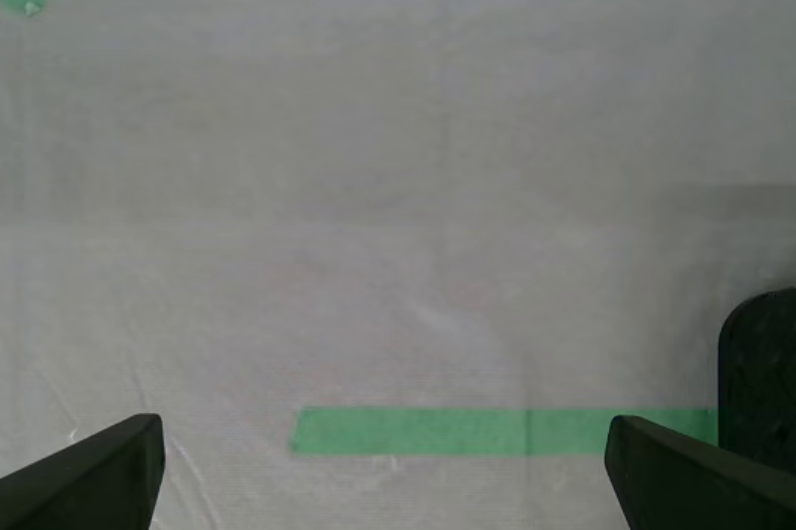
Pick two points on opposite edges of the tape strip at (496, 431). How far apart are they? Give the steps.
Actual size ≈ 17.4 cm
Edge pixels: (295, 431), (716, 431)
Size in the image = 716 - 295 = 421 px
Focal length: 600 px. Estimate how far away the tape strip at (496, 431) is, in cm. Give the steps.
Distance from the camera = focal length · actual size / size in the image = 600 · 17.4 / 421 = 24.8 cm
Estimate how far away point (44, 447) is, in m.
0.240
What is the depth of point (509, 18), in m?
0.243
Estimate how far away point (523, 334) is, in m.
0.242
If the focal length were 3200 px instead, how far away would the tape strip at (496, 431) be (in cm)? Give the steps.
Distance from the camera = focal length · actual size / size in the image = 3200 · 17.4 / 421 = 132.3 cm
